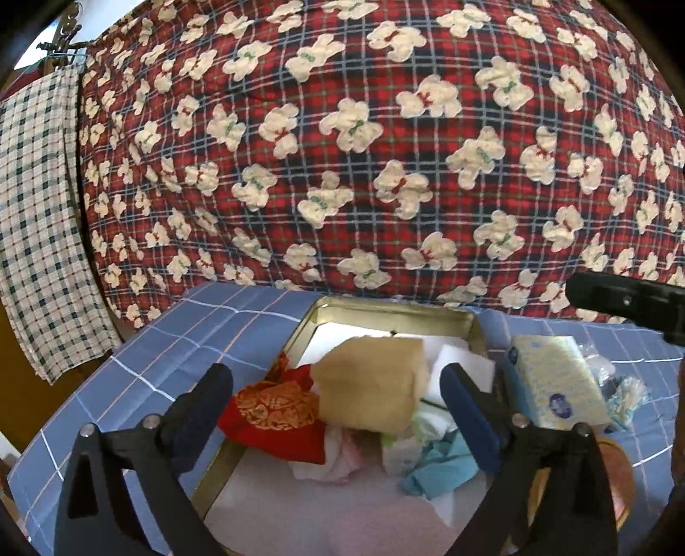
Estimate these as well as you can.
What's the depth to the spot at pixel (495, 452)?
Somewhere near 58 mm.
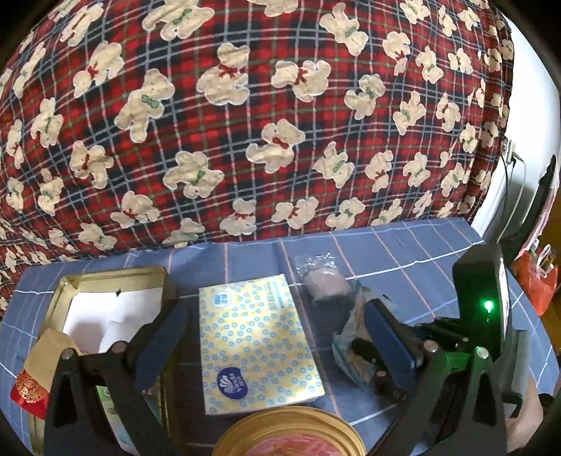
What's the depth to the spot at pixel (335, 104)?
Somewhere near 230 mm.
